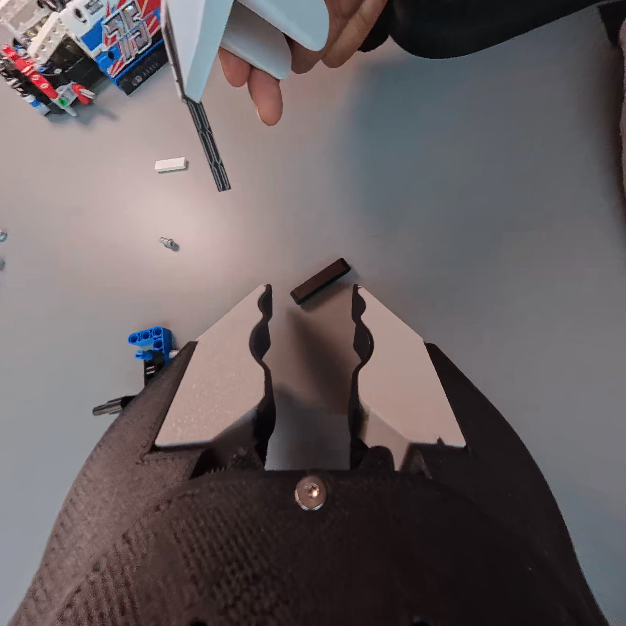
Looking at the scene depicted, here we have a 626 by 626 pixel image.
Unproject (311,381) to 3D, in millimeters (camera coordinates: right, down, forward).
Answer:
(-1, 39, 149)

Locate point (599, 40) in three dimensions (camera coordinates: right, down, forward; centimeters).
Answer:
(19.5, -18.5, 17.8)

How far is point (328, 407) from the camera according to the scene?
145 millimetres

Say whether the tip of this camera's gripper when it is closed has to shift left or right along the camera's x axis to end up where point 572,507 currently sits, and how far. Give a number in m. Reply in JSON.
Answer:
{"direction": "right", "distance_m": 0.117}

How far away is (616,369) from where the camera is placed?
0.13 metres

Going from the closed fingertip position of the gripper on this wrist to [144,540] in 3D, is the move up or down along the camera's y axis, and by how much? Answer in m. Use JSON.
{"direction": "down", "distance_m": 0.052}

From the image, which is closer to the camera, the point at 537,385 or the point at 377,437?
the point at 377,437

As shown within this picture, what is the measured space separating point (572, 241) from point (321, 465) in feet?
0.61

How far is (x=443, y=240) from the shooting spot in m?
0.16

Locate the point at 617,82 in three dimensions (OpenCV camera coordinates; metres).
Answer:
(0.195, -0.148, 0.169)

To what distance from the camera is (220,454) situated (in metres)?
0.06

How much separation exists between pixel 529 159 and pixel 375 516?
8.51 inches

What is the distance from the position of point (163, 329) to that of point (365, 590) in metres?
0.16

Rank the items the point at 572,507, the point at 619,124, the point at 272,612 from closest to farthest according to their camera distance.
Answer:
the point at 272,612 → the point at 572,507 → the point at 619,124

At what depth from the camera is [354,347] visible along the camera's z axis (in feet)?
0.37

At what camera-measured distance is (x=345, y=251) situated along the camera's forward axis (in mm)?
167

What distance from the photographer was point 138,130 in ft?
0.72

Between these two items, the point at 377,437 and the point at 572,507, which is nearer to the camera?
the point at 377,437

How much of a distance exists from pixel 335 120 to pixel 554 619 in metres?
0.24

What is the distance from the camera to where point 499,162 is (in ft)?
0.55

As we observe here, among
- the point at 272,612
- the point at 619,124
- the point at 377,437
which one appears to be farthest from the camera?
the point at 619,124

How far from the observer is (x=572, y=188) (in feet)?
0.51

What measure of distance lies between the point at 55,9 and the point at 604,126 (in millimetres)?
398

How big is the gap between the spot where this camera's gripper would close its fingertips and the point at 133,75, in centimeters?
26.0

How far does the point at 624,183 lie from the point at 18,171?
43.9 cm

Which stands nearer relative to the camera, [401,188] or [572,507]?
[572,507]

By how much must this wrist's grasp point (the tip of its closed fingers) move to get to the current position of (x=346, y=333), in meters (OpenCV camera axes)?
(0.020, 0.027, 0.001)
